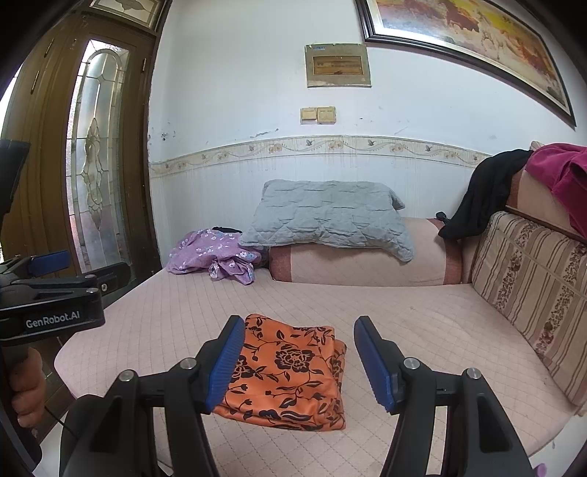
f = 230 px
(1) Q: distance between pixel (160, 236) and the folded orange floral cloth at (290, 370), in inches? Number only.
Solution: 53.3
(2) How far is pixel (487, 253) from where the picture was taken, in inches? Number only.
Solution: 23.7
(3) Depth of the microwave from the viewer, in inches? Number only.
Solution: not in frame
